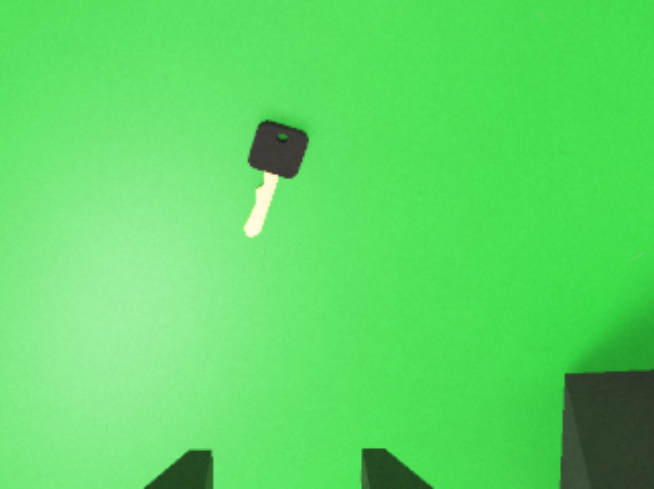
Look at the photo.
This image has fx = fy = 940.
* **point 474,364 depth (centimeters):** 40.1
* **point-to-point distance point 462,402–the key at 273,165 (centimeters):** 14.4
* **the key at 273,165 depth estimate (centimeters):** 34.7
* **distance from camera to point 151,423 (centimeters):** 43.2
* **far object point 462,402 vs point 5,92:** point 462,402
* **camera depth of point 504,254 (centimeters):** 36.8
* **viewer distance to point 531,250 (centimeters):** 36.7
